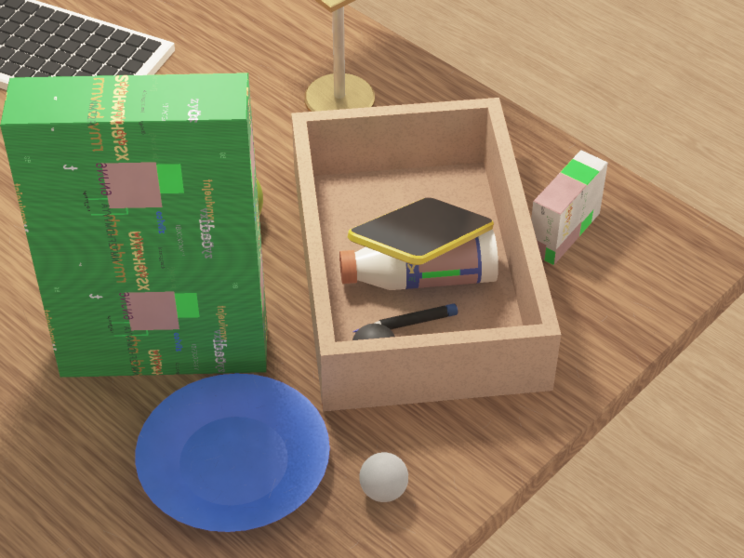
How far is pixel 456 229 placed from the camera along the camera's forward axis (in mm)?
1335

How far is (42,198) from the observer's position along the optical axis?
3.808 ft

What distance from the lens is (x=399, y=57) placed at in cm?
161.6

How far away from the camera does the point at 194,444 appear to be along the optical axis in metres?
1.270

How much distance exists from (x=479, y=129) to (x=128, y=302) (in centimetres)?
40.8

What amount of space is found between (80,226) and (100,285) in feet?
0.229

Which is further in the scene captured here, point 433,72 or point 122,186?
point 433,72

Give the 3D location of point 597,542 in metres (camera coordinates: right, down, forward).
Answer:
(0.339, 0.396, 2.280)

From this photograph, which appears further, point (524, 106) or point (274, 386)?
point (524, 106)

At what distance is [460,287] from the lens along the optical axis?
139.0 cm

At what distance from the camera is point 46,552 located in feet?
3.946

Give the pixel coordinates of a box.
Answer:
(141,220)

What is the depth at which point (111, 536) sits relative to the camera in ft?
3.981

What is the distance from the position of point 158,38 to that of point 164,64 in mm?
30

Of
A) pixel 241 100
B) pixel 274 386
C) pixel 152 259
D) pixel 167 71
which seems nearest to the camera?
pixel 241 100

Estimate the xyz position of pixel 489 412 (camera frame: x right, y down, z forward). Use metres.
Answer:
(0.101, 0.114, 1.298)

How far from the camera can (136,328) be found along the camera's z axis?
1.277m

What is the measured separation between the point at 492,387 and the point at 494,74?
178.4cm
